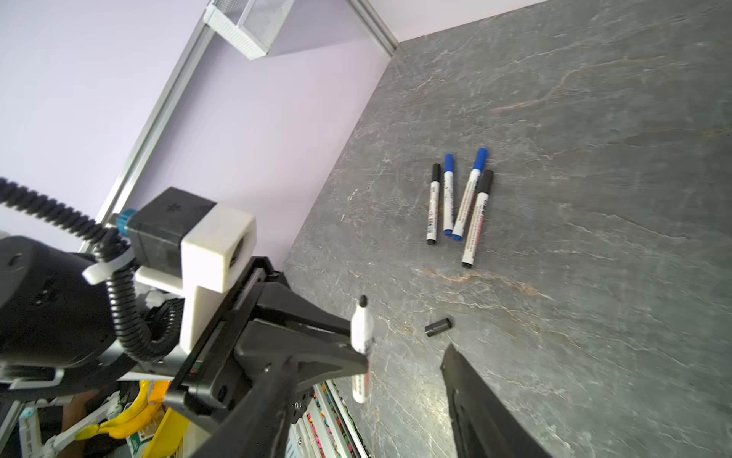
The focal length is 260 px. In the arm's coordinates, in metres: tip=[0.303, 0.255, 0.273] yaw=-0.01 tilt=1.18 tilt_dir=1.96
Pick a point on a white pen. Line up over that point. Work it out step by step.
White pen: pixel (481, 158)
Where the gripper would land: (544, 380)
Offset right in the picture ≈ 0.005 m (as if seen from straight overhead; perspective puts the point's pixel left of the landing spot)
Offset up in the picture ≈ 0.274 m
Picture right, in the arm's axes = (cos(yaw), sin(yaw)) = (cos(-0.01), sin(-0.01)) = (1.000, -0.010)
Picture up, in the arm's axes = (-sin(yaw), cos(yaw)) = (0.010, 1.000)
Move = offset right * picture right + offset up * picture up = 0.005 * (1.000, -0.010) + 0.274 * (0.010, 1.000) = (0.008, 0.274) m
Goal = tip + move = (0.303, 0.255) + (0.008, 0.274) = (0.311, 0.529) m
Distance to move = sqrt(0.008^2 + 0.274^2) = 0.274 m
Lined up already (within 0.02 m)? 0.274 >= 0.02, so no
